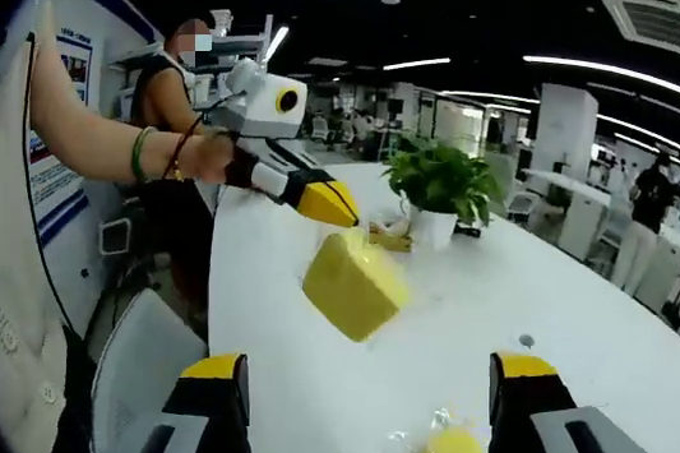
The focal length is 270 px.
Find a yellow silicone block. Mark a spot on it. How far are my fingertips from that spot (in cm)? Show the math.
Where the fingertips would meet: pixel (391, 348), depth: about 12.8 cm
Yellow silicone block: pixel (355, 282), depth: about 22.0 cm
Forward = object depth - fingertip depth = 22.0 - 12.8 = 9.2 cm
Right of the fingertips: about -2.3 cm
Down from the fingertips: about -1.9 cm
Straight-line distance = sqrt(forward^2 + right^2 + down^2) = sqrt(9.2^2 + (-2.3)^2 + (-1.9)^2) = 9.7 cm
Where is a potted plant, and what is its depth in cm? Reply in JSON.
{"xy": [448, 185], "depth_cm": 71.2}
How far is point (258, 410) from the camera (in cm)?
32.3
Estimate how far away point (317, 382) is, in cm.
38.9
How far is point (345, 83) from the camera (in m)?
5.64
